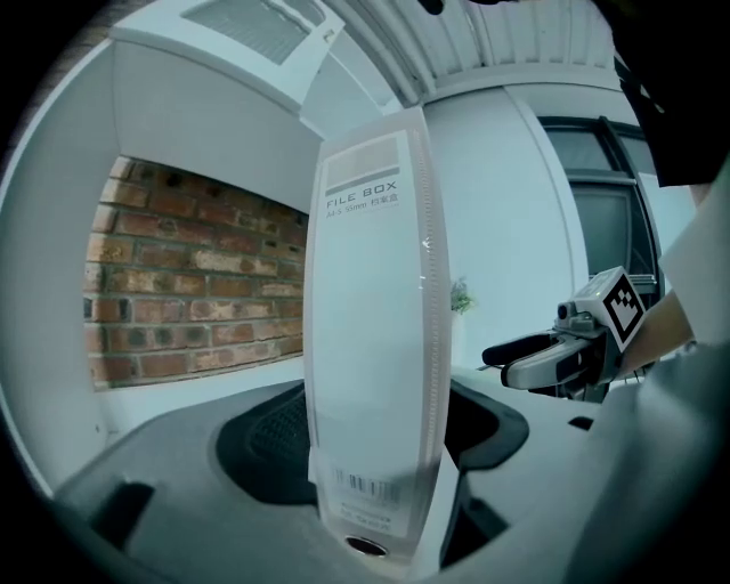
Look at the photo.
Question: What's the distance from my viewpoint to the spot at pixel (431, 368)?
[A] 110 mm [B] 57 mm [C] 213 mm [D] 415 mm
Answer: [B] 57 mm

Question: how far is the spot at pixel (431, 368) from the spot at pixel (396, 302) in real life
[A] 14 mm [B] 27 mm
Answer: [B] 27 mm

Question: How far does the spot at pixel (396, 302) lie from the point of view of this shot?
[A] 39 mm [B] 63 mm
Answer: [B] 63 mm

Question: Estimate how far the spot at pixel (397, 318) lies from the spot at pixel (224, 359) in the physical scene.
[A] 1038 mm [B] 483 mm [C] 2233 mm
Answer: [B] 483 mm

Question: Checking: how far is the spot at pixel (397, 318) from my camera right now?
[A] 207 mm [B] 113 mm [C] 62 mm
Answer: [C] 62 mm

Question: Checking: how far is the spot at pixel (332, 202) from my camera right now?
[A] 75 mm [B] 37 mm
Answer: [A] 75 mm

